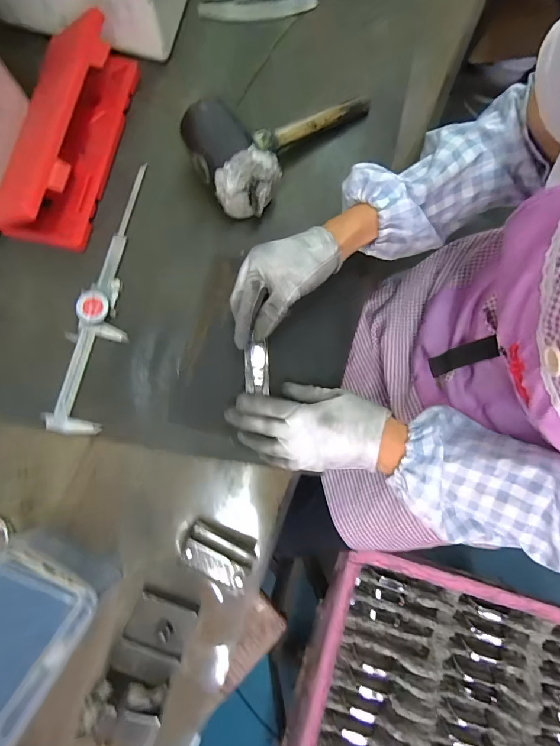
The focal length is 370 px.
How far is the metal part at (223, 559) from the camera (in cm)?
37.4
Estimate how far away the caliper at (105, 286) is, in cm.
42.8
